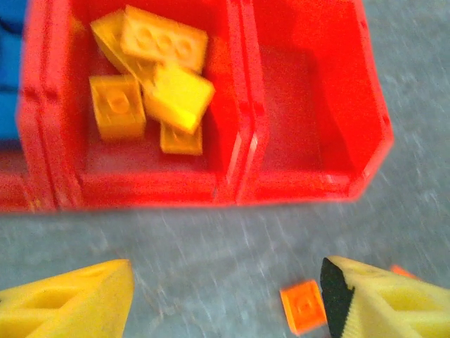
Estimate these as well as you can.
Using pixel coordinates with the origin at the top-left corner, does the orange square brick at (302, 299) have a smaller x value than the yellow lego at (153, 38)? No.
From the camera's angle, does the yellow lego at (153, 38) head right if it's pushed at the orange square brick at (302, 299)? Yes.
